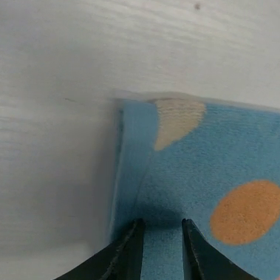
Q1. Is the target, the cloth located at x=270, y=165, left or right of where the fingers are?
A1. right

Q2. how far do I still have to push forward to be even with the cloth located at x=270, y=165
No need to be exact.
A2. approximately 3 cm

